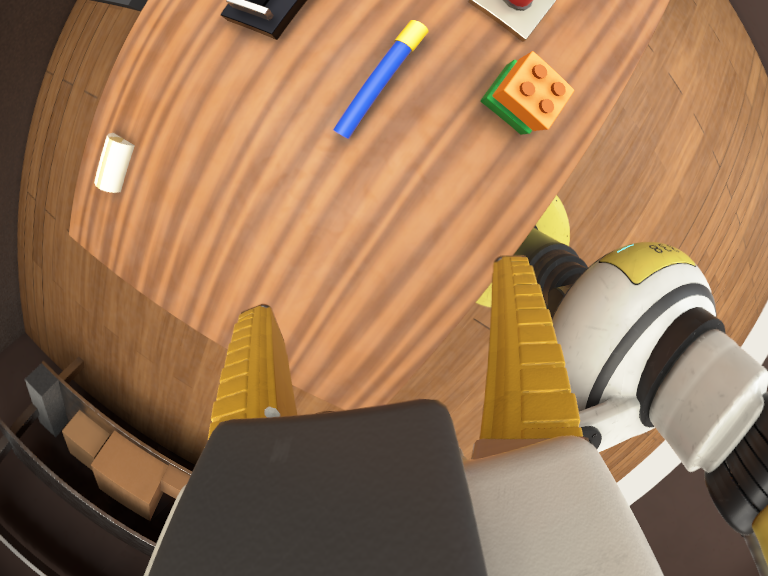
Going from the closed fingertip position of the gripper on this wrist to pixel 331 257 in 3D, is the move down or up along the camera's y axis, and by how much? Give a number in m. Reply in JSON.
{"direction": "up", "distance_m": 0.049}

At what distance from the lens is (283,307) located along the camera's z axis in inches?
17.35

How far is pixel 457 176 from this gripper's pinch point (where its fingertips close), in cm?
26.7

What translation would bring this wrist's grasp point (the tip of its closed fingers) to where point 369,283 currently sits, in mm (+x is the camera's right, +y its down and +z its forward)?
(-20, -14, 258)

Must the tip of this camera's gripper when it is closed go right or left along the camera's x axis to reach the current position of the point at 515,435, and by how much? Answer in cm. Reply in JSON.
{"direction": "right", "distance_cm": 2.9}

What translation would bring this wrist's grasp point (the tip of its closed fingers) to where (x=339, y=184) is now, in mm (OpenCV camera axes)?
(-55, -137, 204)

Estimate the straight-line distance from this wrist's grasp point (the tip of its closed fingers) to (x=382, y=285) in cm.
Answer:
26.0

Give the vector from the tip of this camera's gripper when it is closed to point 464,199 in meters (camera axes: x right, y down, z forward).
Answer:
(0.104, -0.122, 0.213)

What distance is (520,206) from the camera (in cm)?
38.5

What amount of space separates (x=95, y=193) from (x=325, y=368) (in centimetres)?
51.0

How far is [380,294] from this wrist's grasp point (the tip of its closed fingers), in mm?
265

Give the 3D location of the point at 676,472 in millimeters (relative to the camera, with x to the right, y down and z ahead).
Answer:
(3884, 2450, 2296)

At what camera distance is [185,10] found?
9.95 inches

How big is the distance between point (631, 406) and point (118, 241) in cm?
79.1

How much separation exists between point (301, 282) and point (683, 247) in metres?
1.964

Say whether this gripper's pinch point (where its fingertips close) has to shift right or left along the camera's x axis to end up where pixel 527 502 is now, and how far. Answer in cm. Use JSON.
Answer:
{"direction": "right", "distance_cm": 2.1}

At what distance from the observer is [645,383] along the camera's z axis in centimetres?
26.8

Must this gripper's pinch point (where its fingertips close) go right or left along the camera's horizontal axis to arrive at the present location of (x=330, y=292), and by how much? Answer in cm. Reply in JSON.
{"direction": "left", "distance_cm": 7.4}

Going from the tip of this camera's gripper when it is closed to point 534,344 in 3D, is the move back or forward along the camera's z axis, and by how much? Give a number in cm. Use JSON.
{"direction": "back", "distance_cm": 8.4}

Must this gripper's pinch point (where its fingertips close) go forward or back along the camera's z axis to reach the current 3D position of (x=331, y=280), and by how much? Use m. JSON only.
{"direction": "forward", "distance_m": 0.256}
